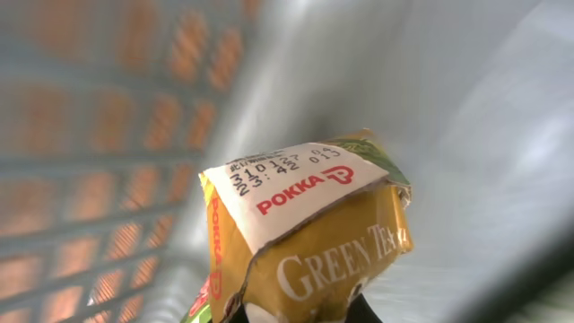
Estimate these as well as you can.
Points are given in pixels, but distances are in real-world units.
* **spatial distance the point at (543, 250) to the point at (178, 231):** 201 mm
* **the point at (543, 250) vs the point at (139, 296) farther:** the point at (139, 296)
* **depth reading for the point at (73, 106):** 108 mm
* **distance between the point at (271, 274) and the point at (73, 106):** 101 mm
* **depth to the point at (184, 228):** 202 mm
* **the point at (502, 213) depth value:** 129 mm
* **depth reading for the point at (178, 231):** 200 mm
* **the point at (271, 274) camera range:** 63 mm
